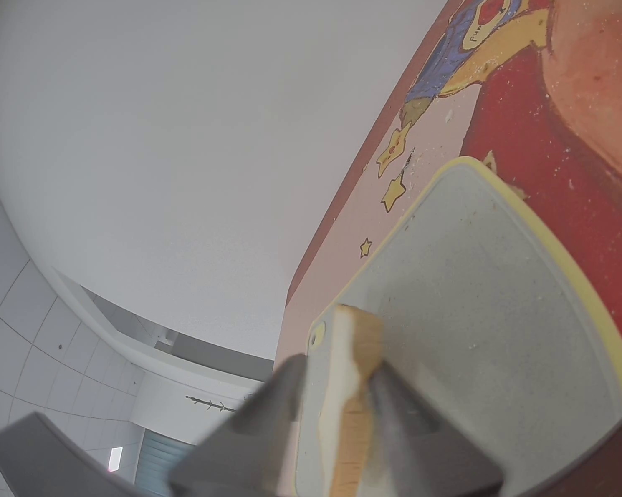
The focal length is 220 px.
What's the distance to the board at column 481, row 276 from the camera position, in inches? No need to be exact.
3 in.
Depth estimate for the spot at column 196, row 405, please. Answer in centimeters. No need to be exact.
350 cm.
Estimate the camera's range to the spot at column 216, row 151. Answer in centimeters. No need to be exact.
40 cm.
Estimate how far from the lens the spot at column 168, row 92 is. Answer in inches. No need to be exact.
13 in.
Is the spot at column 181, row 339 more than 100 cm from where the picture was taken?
Yes.
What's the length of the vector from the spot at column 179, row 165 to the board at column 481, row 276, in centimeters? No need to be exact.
55 cm.
